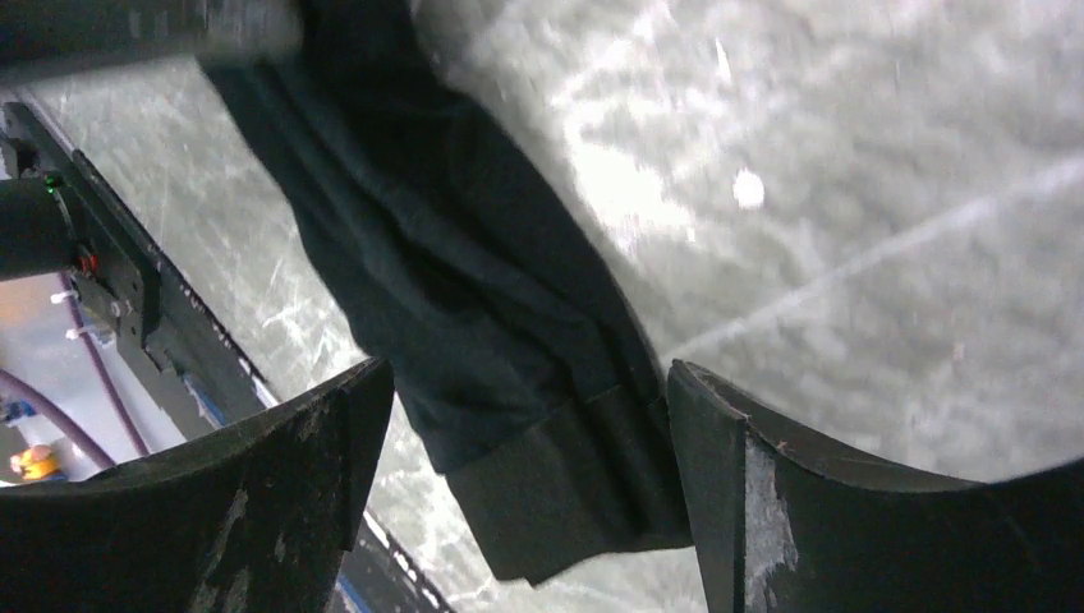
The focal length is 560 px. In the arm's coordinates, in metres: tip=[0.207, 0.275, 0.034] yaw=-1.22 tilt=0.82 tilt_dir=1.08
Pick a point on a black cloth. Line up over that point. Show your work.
Black cloth: pixel (456, 262)
Where the gripper would land: (573, 350)
Error right in the image: about -0.037 m
Error up in the image: about 0.024 m
Image right, in the arm's axes = (cos(yaw), sin(yaw)) = (cos(-1.22), sin(-1.22)) = (0.344, -0.939)
Image up, in the arm's axes = (-sin(yaw), cos(yaw)) = (0.939, 0.344)
Move = error right * image right + error up * image up = -0.037 * (0.344, -0.939) + 0.024 * (0.939, 0.344) = (0.010, 0.043) m
Goal = tip + move = (0.207, 0.275) + (0.010, 0.043) = (0.217, 0.318) m
Length of the move = sqrt(0.010^2 + 0.043^2) = 0.044 m
Lined up before the move (within 0.02 m)? 0.044 >= 0.02, so no
